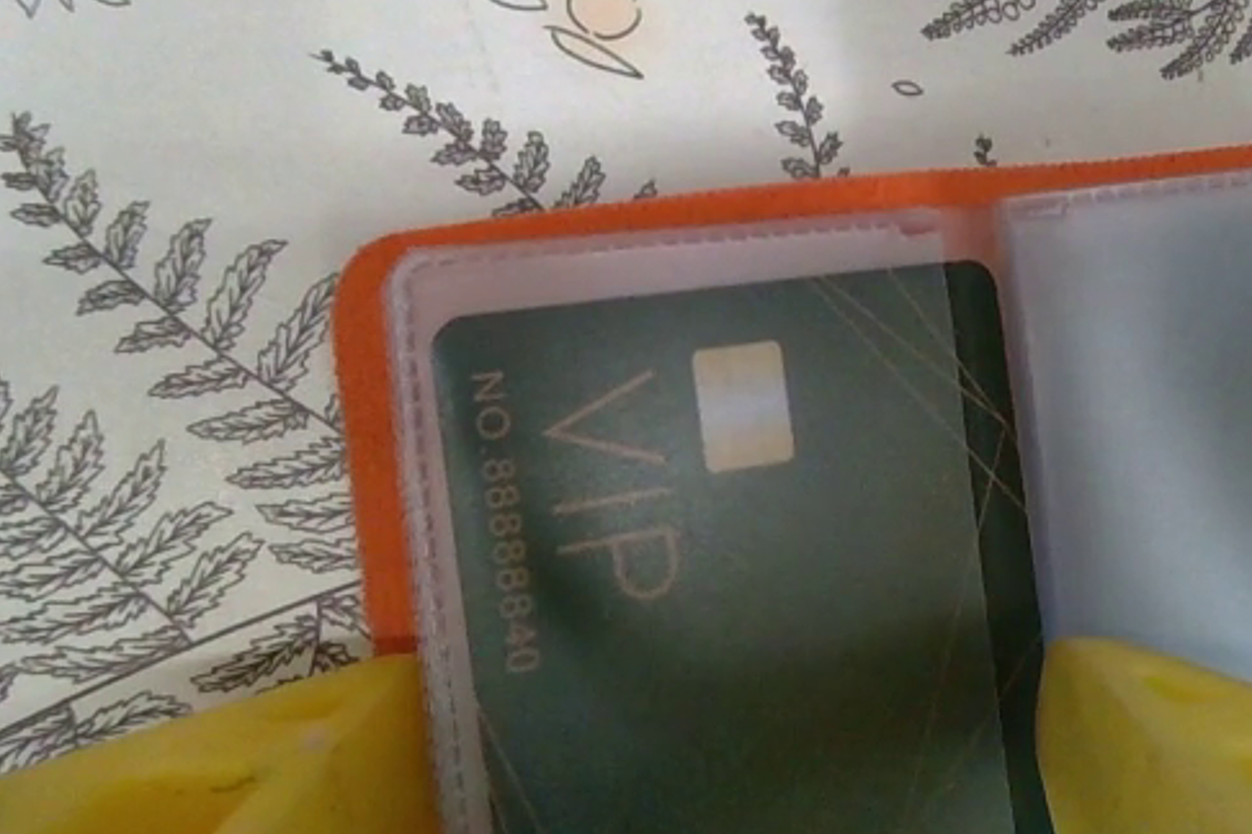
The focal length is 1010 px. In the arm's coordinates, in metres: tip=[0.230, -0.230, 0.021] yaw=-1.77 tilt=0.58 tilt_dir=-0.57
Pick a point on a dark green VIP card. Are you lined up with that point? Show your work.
Dark green VIP card: pixel (768, 585)
Spot straight below the gripper: (744, 695)
Gap right in the picture ≈ 0.001 m
Gap up in the picture ≈ 0.011 m
Picture right, in the arm's axes = (cos(yaw), sin(yaw)) = (cos(-1.77), sin(-1.77)) = (-0.198, -0.980)
Picture up, in the arm's axes = (-sin(yaw), cos(yaw)) = (0.980, -0.198)
Move = gap right × picture right + gap up × picture up = 0.001 × (-0.198, -0.980) + 0.011 × (0.980, -0.198) = (0.011, -0.003) m
New position = tip + move = (0.230, -0.230) + (0.011, -0.003) = (0.241, -0.233) m
Distance to move = √(0.011² + (-0.003)²) = 0.011 m
Lined up (within 0.02 m)? 0.011 < 0.02, so yes
